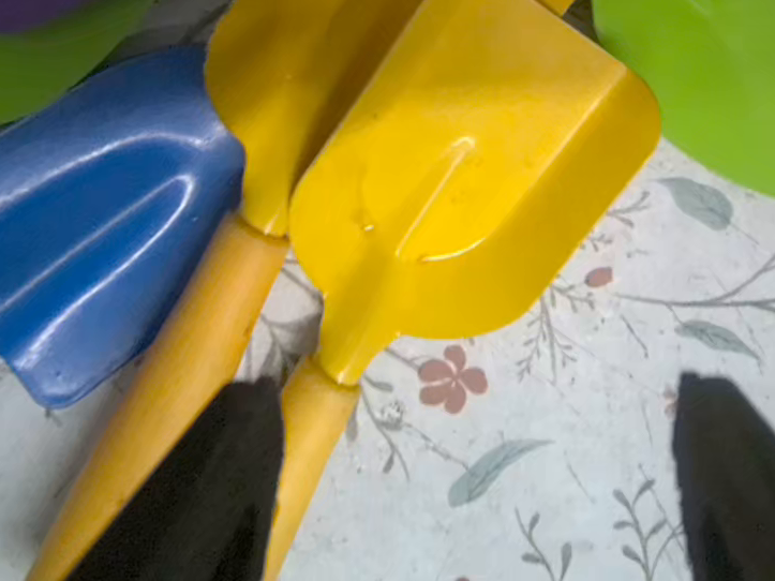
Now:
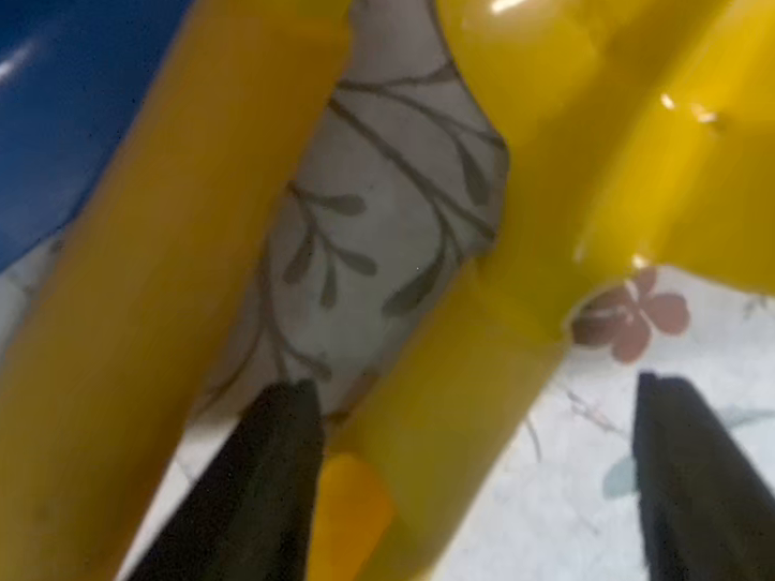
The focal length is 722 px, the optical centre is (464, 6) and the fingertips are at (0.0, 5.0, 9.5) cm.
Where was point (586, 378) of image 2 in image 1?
[431, 425]
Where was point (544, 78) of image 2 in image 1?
[341, 252]
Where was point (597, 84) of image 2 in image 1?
[368, 251]
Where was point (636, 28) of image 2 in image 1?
[385, 223]
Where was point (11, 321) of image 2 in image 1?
[106, 408]
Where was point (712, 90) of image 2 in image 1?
[417, 246]
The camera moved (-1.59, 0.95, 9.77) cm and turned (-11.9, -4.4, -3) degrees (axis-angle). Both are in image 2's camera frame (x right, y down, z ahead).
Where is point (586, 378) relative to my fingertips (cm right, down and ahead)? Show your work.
Same point in image 1: (431, 425)
Lens distortion: small, but non-square pixels can throw off triangulation
Estimated depth ≈ 10.7 cm
Right of the camera ≈ 1.8 cm
Down from the camera ≈ 5.2 cm
From the fingertips = (right, down, depth) - fingertips = (1.8, 5.2, 10.7) - (0.0, 5.0, 9.5) = (1.8, 0.2, 1.2) cm
Between the fingers? maybe
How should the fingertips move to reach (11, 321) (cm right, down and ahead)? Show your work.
Same point in image 1: (106, 408)
Lens distortion: small
With the camera's turn undone = (106, 408) rotated by (11.9, 4.4, 3) degrees = (184, 205)
Shift in x = 184 - 11 = 173 px
Pixels from centre = 184 - 464 = -280 px
Depth = (focal length * move right - pixels from centre * move ahead) / shift = (722 * (-1.59) - (-280) * 9.77) / 173 = (-1147.98 - (-2735.6)) / 173 = 1587.62 / 173 = 9.2 cm
Right of the camera ≈ -5.8 cm
Down from the camera ≈ 3.8 cm
From the fingertips = (right, down, depth) - fingertips = (-5.8, 3.8, 9.2) - (0.0, 5.0, 9.5) = (-5.8, -1.2, -0.3) cm
Between the fingers? no
